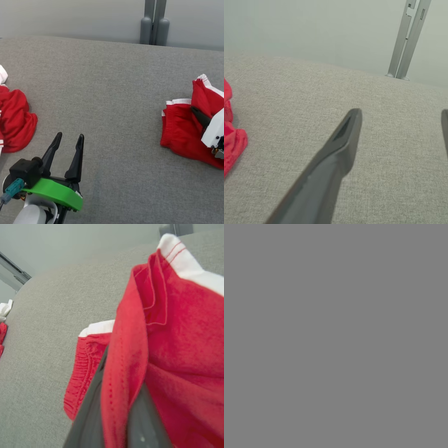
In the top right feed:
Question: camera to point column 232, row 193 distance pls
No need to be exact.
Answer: 213mm

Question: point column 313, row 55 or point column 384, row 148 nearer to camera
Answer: point column 384, row 148

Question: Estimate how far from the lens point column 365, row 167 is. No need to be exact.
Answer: 235mm

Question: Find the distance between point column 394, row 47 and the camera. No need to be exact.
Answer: 708mm

